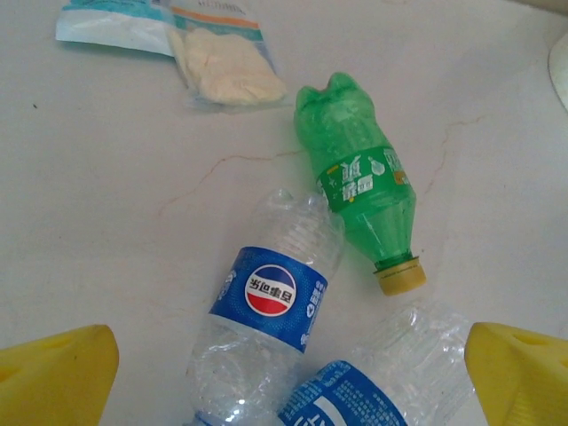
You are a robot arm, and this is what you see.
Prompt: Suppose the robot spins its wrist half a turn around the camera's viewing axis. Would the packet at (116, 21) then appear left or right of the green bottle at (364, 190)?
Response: right

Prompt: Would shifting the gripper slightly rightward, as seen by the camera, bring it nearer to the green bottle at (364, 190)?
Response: yes

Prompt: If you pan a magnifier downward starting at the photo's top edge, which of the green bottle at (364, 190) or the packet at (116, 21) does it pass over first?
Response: the packet

